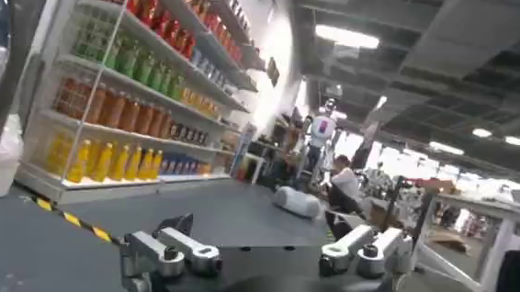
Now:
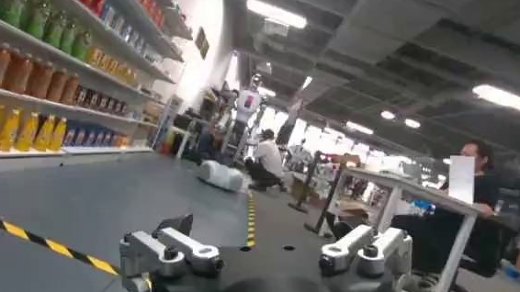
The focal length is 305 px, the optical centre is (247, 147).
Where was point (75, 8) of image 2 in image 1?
[172, 56]
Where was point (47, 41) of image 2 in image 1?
[150, 86]
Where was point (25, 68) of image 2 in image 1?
[134, 110]
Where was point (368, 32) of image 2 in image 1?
[451, 45]
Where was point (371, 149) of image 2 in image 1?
[462, 171]
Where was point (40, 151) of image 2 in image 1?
[142, 180]
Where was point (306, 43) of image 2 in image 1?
[379, 63]
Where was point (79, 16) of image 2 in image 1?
[174, 62]
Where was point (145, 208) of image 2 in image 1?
[232, 234]
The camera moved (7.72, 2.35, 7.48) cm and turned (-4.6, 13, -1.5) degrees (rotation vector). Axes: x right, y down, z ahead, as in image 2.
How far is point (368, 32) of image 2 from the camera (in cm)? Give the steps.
Match in image 1: (451, 45)
Lens distortion: small
With the camera's turn undone = (451, 45) rotated by (4.6, -13, 1.5) degrees = (369, 35)
Shift in y = 35 − 32 = 3 px, too small to triangulate
Depth by eye ≈ 536.9 cm
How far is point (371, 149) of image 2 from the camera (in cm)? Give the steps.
Match in image 1: (462, 171)
Lens distortion: small
With the camera's turn undone = (462, 171) rotated by (4.6, -13, 1.5) degrees = (371, 149)
Shift in x = 371 − 371 = 0 px, too small to triangulate
Depth by eye ≈ 795.9 cm
